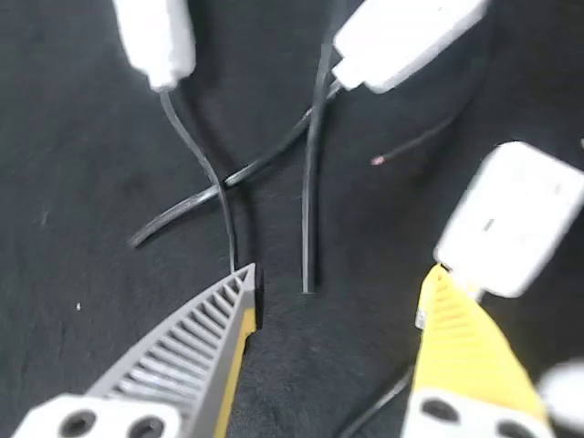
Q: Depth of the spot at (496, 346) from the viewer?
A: I'd estimate 9.3 cm.
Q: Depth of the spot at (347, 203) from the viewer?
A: I'd estimate 18.9 cm.
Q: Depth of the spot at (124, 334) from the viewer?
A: I'd estimate 22.1 cm.
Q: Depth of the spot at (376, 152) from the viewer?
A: I'd estimate 18.7 cm.
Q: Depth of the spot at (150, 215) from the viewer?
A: I'd estimate 22.2 cm.
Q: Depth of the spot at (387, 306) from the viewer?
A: I'd estimate 18.0 cm.
